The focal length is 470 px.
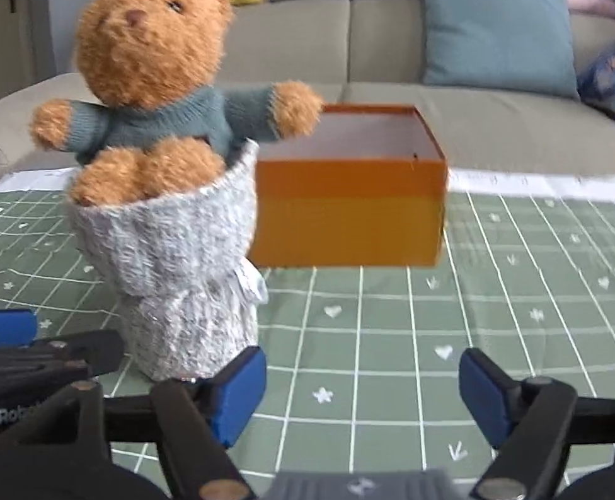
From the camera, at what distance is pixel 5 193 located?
702mm

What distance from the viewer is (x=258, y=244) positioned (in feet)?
1.51

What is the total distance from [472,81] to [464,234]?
29.95 inches

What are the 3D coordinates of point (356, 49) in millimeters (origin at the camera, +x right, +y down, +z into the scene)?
(132, -579, 1275)

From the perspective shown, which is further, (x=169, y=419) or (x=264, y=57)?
(x=264, y=57)

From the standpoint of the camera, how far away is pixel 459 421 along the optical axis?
29.7 centimetres

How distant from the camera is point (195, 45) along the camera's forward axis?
283 millimetres

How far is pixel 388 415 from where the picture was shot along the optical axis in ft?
1.01

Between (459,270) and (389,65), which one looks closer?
(459,270)

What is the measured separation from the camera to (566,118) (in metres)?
0.90

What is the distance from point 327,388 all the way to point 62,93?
4.036ft

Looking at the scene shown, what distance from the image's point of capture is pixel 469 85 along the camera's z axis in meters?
1.11

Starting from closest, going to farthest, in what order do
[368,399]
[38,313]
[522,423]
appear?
1. [522,423]
2. [368,399]
3. [38,313]

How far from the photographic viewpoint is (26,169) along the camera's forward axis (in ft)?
2.71

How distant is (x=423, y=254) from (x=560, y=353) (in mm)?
168

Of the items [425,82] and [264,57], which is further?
[264,57]

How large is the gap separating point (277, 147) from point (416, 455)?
447 millimetres

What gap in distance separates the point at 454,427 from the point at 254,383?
0.22m

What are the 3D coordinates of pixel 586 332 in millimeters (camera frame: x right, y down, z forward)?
(243, 74, 358)

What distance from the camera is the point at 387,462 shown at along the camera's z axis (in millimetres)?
276

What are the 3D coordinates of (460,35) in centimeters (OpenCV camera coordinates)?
(39.1, -56.6, 110.3)

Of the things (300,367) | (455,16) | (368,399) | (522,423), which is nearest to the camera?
(522,423)

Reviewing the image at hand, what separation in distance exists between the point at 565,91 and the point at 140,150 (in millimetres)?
1186
